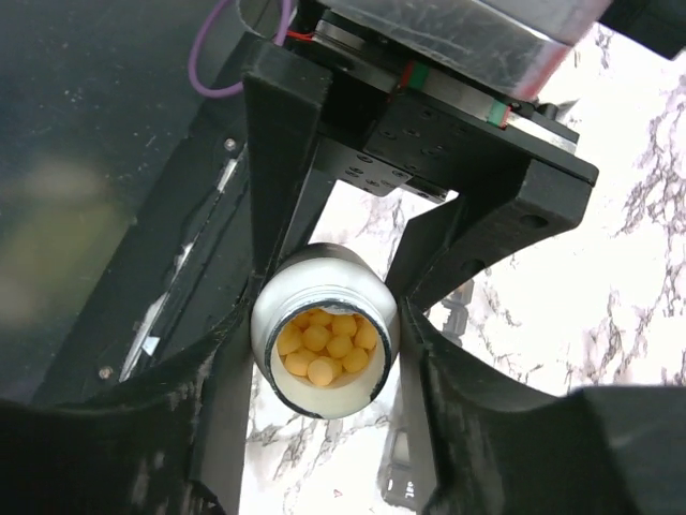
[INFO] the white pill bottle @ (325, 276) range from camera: 0.126 metres.
